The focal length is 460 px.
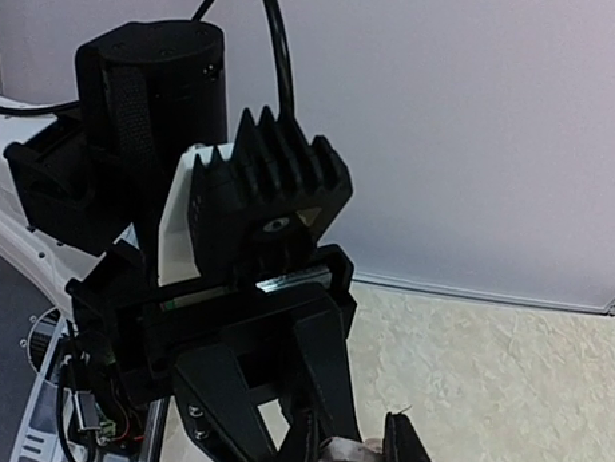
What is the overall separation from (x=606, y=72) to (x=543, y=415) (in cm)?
41.6

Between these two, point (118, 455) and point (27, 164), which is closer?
point (27, 164)

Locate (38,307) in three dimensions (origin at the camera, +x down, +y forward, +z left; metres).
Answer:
(0.086, 0.434, 0.293)

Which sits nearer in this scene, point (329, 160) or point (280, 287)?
point (329, 160)

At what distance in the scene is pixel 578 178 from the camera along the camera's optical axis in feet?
1.655

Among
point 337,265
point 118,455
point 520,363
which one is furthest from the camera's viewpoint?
point 520,363

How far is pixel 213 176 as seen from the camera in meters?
0.101

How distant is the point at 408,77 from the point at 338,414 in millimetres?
368

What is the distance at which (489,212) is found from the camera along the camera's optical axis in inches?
21.60

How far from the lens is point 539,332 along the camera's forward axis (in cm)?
58.3

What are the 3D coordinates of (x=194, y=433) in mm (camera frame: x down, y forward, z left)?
(79, 164, 45)

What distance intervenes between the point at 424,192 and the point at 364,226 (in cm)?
9.0

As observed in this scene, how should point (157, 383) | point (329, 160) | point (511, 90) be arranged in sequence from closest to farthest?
1. point (329, 160)
2. point (157, 383)
3. point (511, 90)

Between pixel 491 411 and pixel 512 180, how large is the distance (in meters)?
0.280

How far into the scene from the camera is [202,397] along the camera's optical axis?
0.136 meters

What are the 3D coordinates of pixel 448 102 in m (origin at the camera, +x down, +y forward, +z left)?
(-0.133, 0.446, -0.146)

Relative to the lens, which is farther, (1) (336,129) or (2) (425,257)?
(2) (425,257)

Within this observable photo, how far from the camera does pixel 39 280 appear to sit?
0.330 meters

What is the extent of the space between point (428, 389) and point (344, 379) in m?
0.381

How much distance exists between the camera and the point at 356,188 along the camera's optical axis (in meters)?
0.533

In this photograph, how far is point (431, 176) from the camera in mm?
516

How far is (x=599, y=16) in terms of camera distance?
356 mm

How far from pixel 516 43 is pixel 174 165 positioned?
1.195 feet
